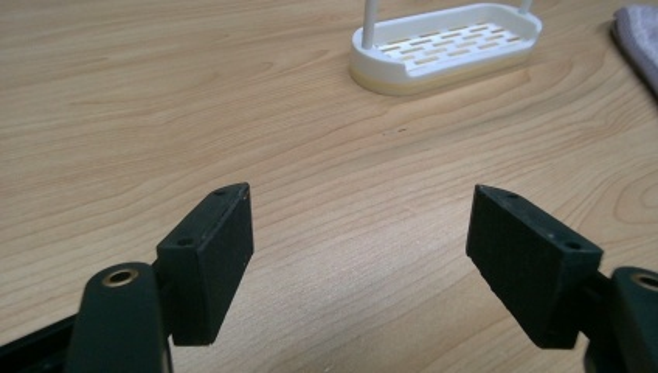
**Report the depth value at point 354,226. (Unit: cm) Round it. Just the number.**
16

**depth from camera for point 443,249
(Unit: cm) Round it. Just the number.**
15

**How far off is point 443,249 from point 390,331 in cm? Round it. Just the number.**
5

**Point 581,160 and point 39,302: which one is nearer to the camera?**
point 39,302

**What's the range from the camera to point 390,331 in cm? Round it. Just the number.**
13

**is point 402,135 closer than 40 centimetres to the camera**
Yes

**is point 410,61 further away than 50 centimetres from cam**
No

